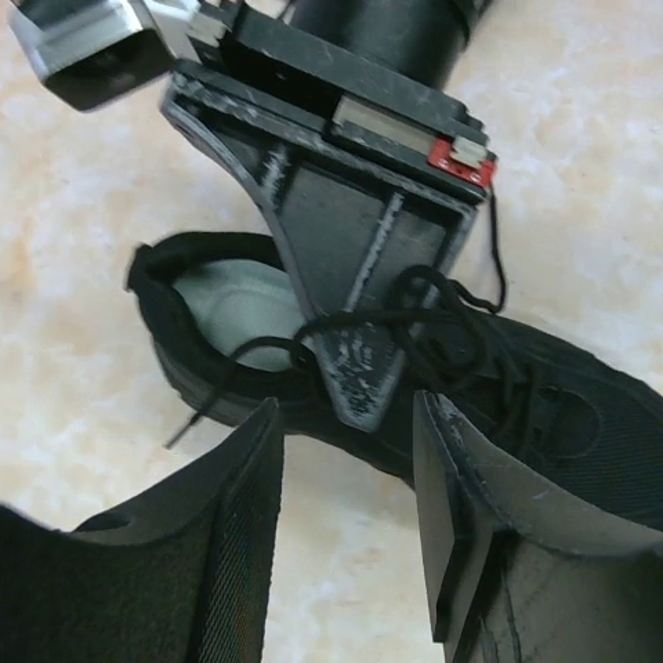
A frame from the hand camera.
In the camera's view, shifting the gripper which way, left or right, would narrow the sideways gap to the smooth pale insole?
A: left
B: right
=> A
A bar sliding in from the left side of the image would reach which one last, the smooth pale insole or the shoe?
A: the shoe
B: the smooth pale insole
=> A
